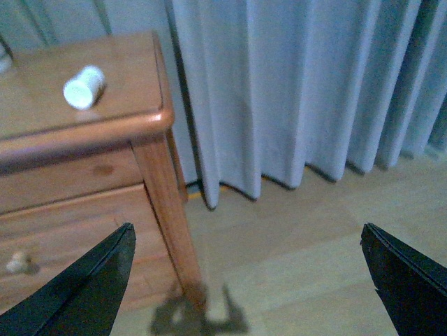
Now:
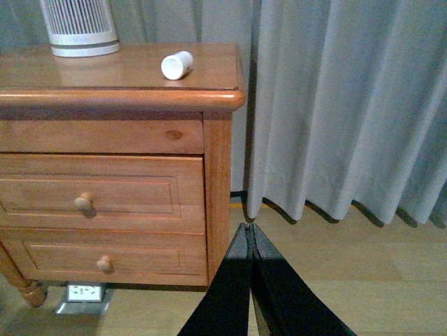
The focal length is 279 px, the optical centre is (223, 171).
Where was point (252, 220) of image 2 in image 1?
[213, 208]
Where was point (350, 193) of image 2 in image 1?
[302, 159]
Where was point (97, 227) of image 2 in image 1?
[46, 280]
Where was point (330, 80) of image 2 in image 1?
[261, 53]
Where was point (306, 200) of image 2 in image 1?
[262, 175]
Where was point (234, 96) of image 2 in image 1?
[160, 117]
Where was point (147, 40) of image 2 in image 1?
[46, 43]
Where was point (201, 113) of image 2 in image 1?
[128, 142]
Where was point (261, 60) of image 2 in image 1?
[184, 46]
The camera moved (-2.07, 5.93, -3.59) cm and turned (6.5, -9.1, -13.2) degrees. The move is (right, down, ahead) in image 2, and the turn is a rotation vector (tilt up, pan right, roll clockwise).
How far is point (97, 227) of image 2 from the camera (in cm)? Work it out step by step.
Match in image 1: (46, 280)
Lens distortion: small
Without the rotation = (46, 280) rotated by (-6.5, 9.1, 13.2) degrees = (75, 269)
Disparity in y = 269 − 227 = 42 px
Pixels from centre = 269 − 171 = 98 px
Depth = (focal length × move down − pixels from centre × move ahead) / disparity = (279 × 5.93 − 98 × (-3.59)) / 42 = (1654.47 − (-351.82)) / 42 = 2006.29 / 42 = 47.8 cm
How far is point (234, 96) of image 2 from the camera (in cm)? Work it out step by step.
Match in image 1: (160, 117)
Lens distortion: small
Without the rotation = (160, 117) rotated by (-6.5, 9.1, 13.2) degrees = (215, 142)
Disparity in y = 142 − 96 = 46 px
Pixels from centre = 142 − 171 = -29 px
Depth = (focal length × move down − pixels from centre × move ahead) / disparity = (279 × 5.93 − (-29) × (-3.59)) / 46 = (1654.47 − 104.11) / 46 = 1550.36 / 46 = 33.7 cm
